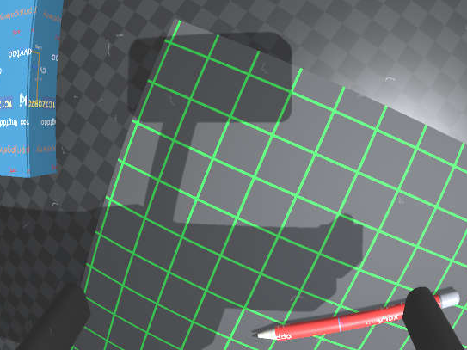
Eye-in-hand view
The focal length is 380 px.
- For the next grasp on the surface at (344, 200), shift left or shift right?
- Confirmed: right.
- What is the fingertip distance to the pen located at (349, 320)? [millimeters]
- The gap is 84 mm.
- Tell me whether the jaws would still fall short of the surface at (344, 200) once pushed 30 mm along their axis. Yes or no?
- Yes
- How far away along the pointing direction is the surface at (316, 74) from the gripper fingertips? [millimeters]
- Approx. 84 mm.
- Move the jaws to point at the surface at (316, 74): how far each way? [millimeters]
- It needs 29 mm right and 60 mm up.
